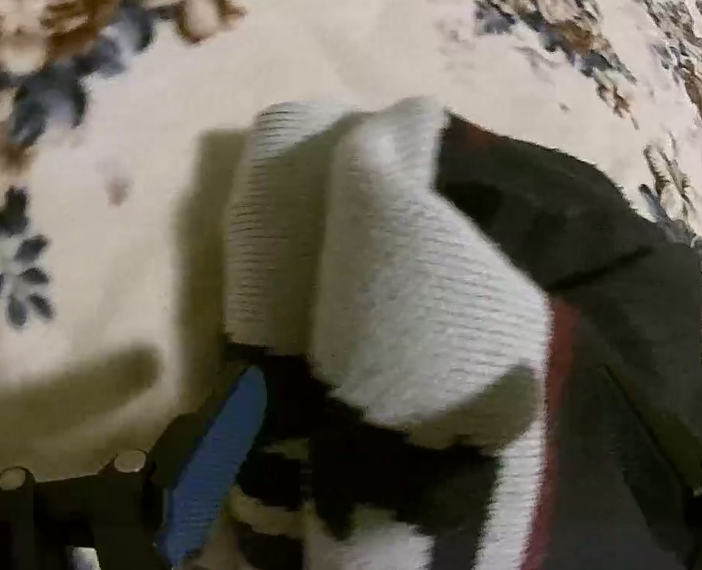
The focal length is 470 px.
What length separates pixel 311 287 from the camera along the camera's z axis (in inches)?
5.57

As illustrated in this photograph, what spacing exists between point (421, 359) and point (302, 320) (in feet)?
0.148

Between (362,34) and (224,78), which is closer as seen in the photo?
(224,78)

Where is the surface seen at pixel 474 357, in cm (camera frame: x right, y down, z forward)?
(2.9, 1.8, 10.8)

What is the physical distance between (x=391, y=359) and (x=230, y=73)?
0.143m

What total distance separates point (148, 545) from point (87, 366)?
0.102 metres

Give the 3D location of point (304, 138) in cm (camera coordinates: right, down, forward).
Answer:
(-1.6, -4.7, 14.4)

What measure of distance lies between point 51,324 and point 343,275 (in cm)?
10.8

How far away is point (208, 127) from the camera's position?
0.575 ft

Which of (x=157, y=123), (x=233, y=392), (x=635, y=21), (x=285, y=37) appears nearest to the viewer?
(x=233, y=392)

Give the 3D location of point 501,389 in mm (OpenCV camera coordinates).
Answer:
(36, 27, 109)

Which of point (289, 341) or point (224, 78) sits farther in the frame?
point (224, 78)

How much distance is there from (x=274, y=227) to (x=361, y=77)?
11.5cm

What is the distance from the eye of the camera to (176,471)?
79 mm

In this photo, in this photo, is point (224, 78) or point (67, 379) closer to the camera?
point (67, 379)

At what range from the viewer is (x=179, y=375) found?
0.158 m

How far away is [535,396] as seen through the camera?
0.350ft

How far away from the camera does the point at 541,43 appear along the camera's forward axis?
0.299 meters

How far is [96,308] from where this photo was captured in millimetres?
148

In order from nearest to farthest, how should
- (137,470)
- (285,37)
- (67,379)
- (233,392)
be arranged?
(137,470) < (233,392) < (67,379) < (285,37)

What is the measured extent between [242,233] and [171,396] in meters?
0.065

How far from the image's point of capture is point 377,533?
0.111 metres

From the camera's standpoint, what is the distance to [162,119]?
167mm
